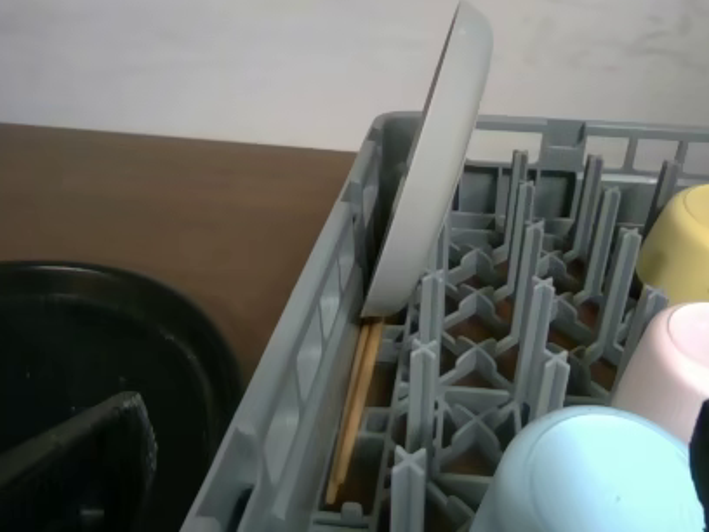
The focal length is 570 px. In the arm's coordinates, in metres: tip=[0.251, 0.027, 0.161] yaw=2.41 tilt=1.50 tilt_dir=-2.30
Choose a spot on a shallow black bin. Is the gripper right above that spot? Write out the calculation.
Shallow black bin: at (9, 341)
Where the gripper would land: below the picture
Error right in the picture ≈ -0.261 m
Error up in the picture ≈ 0.207 m
Picture right, in the arm's axes = (cos(yaw), sin(yaw)) = (cos(2.41), sin(2.41)) = (-0.744, 0.668)
Picture up, in the arm's axes = (-sin(yaw), cos(yaw)) = (-0.668, -0.744)
Move = error right * picture right + error up * picture up = -0.261 * (-0.744, 0.668) + 0.207 * (-0.668, -0.744) = (0.056, -0.328) m
Goal = tip + move = (0.251, 0.027) + (0.056, -0.328) = (0.307, -0.301) m
Length of the move = sqrt(0.056^2 + (-0.328)^2) = 0.333 m
Lined up (within 0.02 m)? 0.333 >= 0.02, so no
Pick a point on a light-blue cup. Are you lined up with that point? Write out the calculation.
Light-blue cup: at (591, 473)
Where the gripper would land: below the picture
Error right in the picture ≈ 0.045 m
Error up in the picture ≈ 0.025 m
Picture right, in the arm's axes = (cos(yaw), sin(yaw)) = (cos(2.41), sin(2.41)) = (-0.744, 0.668)
Picture up, in the arm's axes = (-sin(yaw), cos(yaw)) = (-0.668, -0.744)
Move = error right * picture right + error up * picture up = 0.045 * (-0.744, 0.668) + 0.025 * (-0.668, -0.744) = (-0.050, 0.011) m
Goal = tip + move = (0.251, 0.027) + (-0.050, 0.011) = (0.201, 0.038) m
Length of the move = sqrt((-0.050)^2 + 0.011^2) = 0.051 m
Lined up (within 0.02 m)? 0.051 >= 0.02, so no
